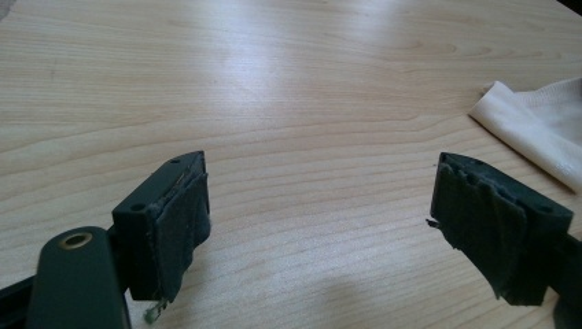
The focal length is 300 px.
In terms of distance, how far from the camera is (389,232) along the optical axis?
136 millimetres

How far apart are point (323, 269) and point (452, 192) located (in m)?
0.057

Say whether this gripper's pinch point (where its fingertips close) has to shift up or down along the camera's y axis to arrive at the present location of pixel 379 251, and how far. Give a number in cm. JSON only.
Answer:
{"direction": "down", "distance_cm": 3.0}

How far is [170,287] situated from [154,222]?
0.018 m

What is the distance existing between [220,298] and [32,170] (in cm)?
8.8

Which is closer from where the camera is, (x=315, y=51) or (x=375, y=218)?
(x=375, y=218)

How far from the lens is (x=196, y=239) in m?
0.092

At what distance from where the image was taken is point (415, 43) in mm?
270

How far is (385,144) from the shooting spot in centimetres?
17.3

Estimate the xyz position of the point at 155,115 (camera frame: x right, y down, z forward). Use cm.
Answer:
(-6.6, -2.4, 14.5)

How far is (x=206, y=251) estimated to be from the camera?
11.1cm

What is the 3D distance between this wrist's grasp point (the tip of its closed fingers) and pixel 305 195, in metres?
0.025

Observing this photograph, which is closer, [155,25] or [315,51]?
[155,25]

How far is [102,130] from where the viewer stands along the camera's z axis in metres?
0.132

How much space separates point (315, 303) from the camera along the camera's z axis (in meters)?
0.109

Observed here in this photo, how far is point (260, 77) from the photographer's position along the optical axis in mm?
183

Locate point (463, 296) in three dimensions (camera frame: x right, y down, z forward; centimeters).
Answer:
(7.3, 5.6, 12.6)

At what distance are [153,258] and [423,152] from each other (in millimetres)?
159

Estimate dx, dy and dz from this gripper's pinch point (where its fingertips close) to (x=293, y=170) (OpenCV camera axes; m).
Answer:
(-0.009, -0.005, 0.031)

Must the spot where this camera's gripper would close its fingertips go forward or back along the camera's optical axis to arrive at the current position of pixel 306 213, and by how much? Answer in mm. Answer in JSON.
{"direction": "forward", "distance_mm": 18}

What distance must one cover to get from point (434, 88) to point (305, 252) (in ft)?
0.579

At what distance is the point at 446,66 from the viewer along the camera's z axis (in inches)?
10.05

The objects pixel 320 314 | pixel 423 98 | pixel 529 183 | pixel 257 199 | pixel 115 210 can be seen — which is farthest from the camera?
pixel 423 98

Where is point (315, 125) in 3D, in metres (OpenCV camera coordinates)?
(0.013, -0.022, 0.168)

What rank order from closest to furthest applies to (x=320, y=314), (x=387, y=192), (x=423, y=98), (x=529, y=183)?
(x=320, y=314) < (x=387, y=192) < (x=529, y=183) < (x=423, y=98)

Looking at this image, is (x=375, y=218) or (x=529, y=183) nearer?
(x=375, y=218)

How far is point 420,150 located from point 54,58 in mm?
206
